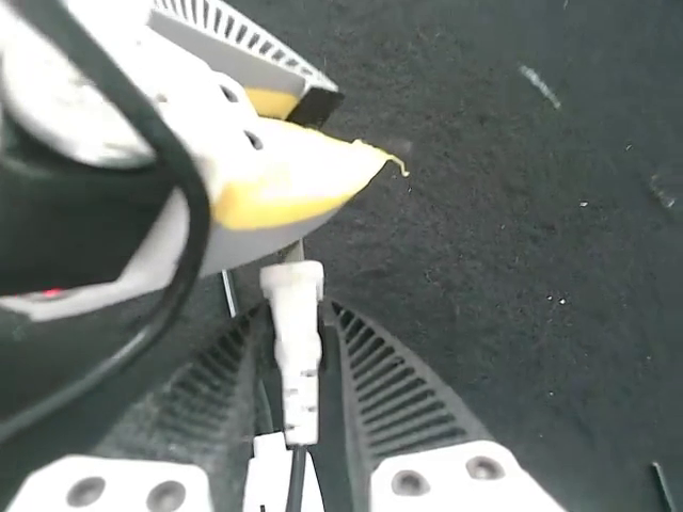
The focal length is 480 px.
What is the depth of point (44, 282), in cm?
7.3
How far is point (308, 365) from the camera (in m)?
0.117
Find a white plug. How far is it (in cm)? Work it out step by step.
Location: (292, 285)
Edges: (291, 264), (291, 444)
Size in pixels = 444 - 264 = 180 px
True size ≈ 4.3 cm
Distance from the camera = focal length * true size / size in pixels = 480 * 4.3 / 180 = 11.5 cm
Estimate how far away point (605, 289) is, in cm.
24.5
